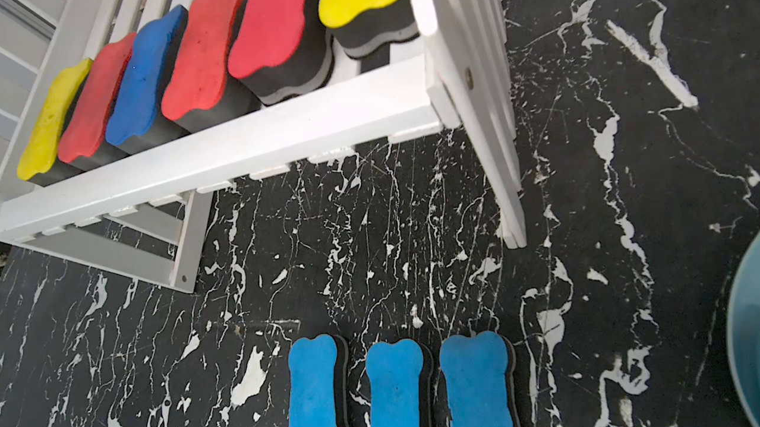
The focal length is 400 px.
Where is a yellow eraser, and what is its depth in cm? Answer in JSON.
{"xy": [38, 158], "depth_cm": 21.4}
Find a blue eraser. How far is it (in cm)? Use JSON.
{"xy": [478, 360], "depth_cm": 21.3}
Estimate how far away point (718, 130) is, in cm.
21.5
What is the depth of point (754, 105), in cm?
21.1
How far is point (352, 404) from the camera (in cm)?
25.7
